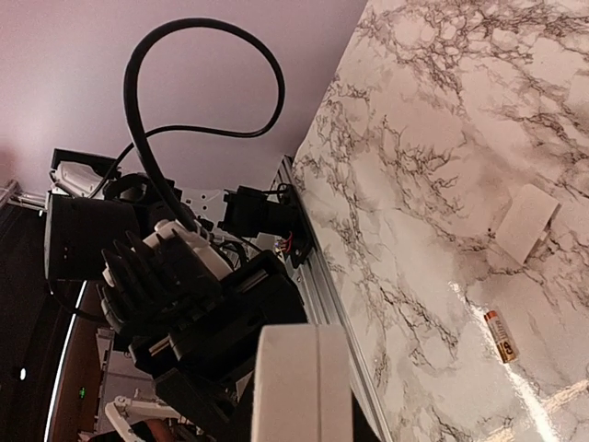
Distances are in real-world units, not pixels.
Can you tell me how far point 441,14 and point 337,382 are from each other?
17.06 inches

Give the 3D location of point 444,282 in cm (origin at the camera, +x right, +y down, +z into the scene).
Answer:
(14.5, 5.8, 26.3)

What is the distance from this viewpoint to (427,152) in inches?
12.58

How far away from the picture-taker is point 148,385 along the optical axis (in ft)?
10.086

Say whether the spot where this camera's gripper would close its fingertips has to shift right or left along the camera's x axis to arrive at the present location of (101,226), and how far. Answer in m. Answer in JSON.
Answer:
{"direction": "left", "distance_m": 0.118}

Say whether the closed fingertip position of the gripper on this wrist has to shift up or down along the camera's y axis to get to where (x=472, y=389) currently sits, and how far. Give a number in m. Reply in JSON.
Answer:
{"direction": "down", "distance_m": 0.087}

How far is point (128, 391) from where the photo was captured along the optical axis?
2.832m

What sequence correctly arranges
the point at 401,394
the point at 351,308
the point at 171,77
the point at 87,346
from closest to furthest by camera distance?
1. the point at 401,394
2. the point at 351,308
3. the point at 171,77
4. the point at 87,346

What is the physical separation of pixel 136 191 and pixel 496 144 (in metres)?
0.319

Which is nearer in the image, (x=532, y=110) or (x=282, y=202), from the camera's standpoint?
(x=532, y=110)

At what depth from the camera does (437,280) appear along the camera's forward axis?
0.893 feet

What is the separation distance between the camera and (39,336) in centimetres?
373.9

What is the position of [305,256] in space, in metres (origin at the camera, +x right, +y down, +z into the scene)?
(0.031, 0.065, 0.545)

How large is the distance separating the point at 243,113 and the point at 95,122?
353 mm

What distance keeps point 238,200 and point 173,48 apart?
359 mm

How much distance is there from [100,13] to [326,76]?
0.517 meters

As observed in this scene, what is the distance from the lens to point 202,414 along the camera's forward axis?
0.131 metres

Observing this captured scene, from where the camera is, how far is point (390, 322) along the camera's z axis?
12.51 inches

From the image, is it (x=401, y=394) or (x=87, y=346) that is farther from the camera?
(x=87, y=346)

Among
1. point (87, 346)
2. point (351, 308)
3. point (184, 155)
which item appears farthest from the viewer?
point (87, 346)

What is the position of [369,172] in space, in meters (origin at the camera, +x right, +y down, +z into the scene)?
(0.112, -0.063, 0.420)

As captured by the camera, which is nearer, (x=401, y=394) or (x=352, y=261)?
(x=401, y=394)

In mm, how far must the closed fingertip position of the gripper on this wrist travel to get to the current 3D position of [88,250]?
146

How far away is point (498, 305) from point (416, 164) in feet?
0.599

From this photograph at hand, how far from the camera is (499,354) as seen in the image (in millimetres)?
191

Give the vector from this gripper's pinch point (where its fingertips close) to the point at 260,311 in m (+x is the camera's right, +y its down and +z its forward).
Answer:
(-0.016, -0.004, 0.064)

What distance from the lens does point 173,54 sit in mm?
575
